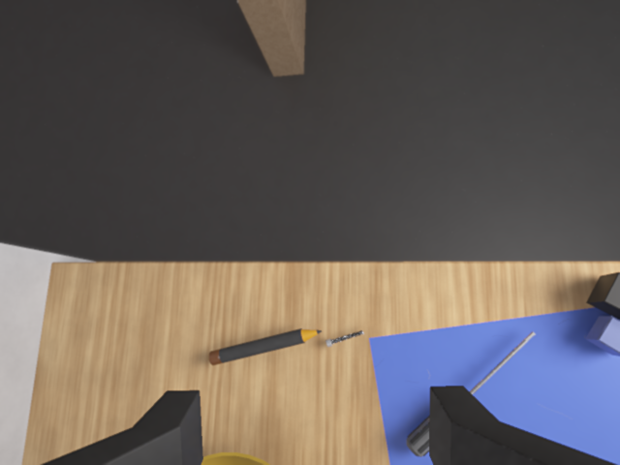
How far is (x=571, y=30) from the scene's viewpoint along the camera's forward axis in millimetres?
1343

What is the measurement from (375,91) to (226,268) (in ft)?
3.779

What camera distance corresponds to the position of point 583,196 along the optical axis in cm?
123.6

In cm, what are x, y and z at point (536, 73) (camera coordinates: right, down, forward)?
(72.5, -51.1, 133.6)

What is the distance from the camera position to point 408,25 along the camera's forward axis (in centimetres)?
145.3

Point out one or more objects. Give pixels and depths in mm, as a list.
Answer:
- marker (261,346): 410 mm
- bolt (343,338): 405 mm
- cube (605,334): 348 mm

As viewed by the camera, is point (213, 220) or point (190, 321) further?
point (213, 220)

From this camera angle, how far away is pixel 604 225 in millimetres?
1209

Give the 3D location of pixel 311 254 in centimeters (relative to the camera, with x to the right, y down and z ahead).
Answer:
(0.5, 7.1, 135.4)

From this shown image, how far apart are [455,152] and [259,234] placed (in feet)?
2.273

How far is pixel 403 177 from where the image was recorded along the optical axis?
134.8 cm

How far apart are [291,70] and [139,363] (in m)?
1.250

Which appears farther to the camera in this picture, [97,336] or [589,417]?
[97,336]

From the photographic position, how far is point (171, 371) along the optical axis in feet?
1.435

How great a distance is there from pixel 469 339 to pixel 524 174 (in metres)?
1.062

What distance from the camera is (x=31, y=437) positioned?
1.482 feet

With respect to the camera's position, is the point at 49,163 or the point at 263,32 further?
the point at 49,163

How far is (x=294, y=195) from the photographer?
1406mm
